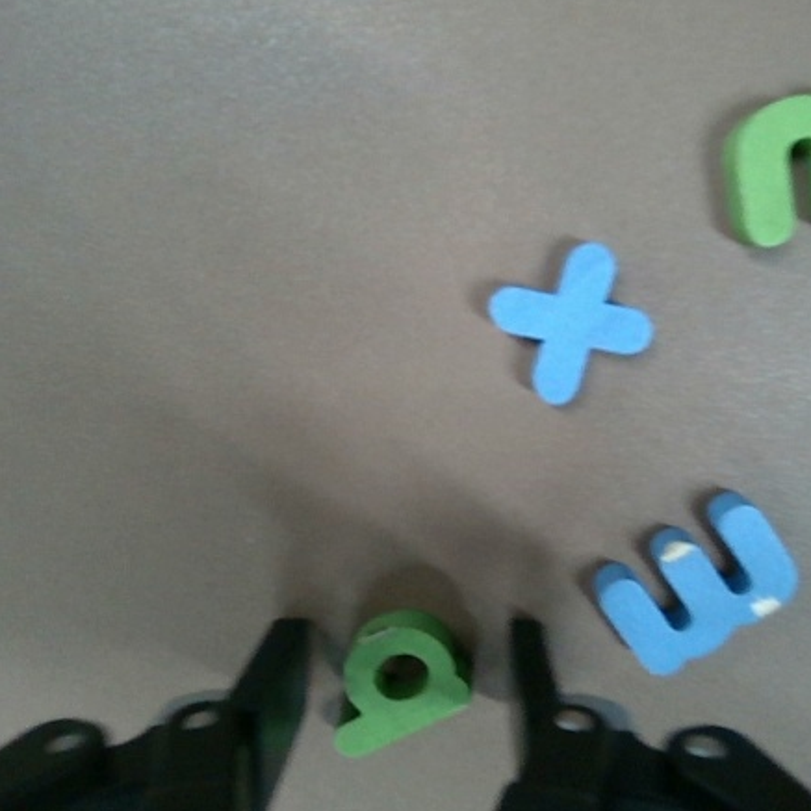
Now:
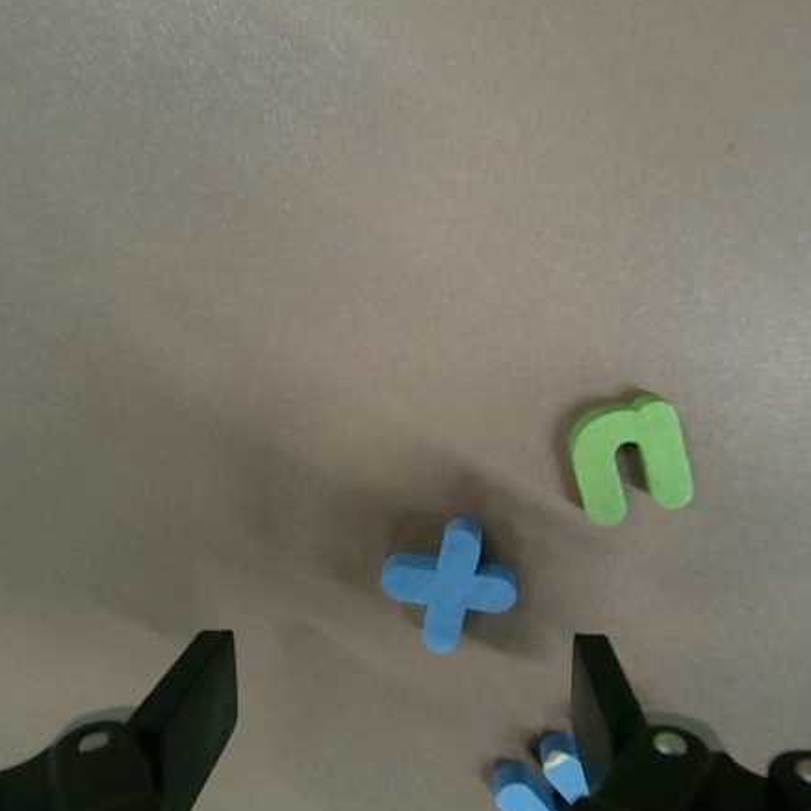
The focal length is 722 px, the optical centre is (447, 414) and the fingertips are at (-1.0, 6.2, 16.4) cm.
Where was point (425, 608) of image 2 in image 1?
[541, 345]
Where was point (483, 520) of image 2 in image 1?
[615, 247]
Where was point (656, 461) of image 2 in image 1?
out of view
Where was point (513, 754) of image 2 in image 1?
[617, 554]
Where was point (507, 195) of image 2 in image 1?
out of view
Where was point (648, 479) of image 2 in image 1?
out of view
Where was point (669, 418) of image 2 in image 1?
out of view
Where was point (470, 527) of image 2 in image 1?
[601, 246]
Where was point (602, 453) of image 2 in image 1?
[772, 149]
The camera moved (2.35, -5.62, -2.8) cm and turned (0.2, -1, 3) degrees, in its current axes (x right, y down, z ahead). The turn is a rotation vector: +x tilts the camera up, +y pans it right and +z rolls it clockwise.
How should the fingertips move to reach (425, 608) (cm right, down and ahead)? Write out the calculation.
Same point in image 1: (541, 345)
Lens distortion: small
With the camera's turn undone = (541, 345) rotated by (-0.2, 1, -3) degrees = (550, 342)
Parallax in y = 342 - 608 = -266 px
Pixels from centre = 342 - 414 = -72 px
Depth = (focal length * move down - pixels from centre * move ahead) / parallax = (722 * (-5.62) - (-72) * (-2.8)) / (-266) = (-4057.64 - 201.6) / (-266) = -4259.24 / (-266) = 16.0 cm
Right of the camera = (x - centre x) * depth / focal length = (425 - 447) * 16.0 / 722 = -0.5 cm
Down from the camera = (y - centre y) * depth / focal length = (608 - 414) * 16.0 / 722 = 4.3 cm
From the fingertips = (right, down, depth) - fingertips = (-0.5, 4.3, 16.0) - (-1.0, 6.2, 16.4) = (0.5, -1.9, -0.4) cm
Between the fingers? no
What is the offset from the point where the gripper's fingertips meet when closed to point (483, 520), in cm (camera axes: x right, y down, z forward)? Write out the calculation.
Same point in image 1: (615, 247)
Lens distortion: small
With the camera's turn undone = (615, 247) rotated by (-0.2, 1, -3) degrees = (619, 240)
Parallax in y = 240 - 520 = -280 px
Pixels from centre = 240 - 414 = -174 px
Depth = (focal length * move down - pixels from centre * move ahead) / parallax = (722 * (-5.62) - (-174) * (-2.8)) / (-280) = (-4057.64 - 487.2) / (-280) = -4544.84 / (-280) = 16.2 cm
Right of the camera = (x - centre x) * depth / focal length = (483 - 447) * 16.2 / 722 = 0.8 cm
Down from the camera = (y - centre y) * depth / focal length = (520 - 414) * 16.2 / 722 = 2.4 cm
From the fingertips = (right, down, depth) - fingertips = (0.8, 2.4, 16.2) - (-1.0, 6.2, 16.4) = (1.8, -3.8, -0.2) cm
Between the fingers? no
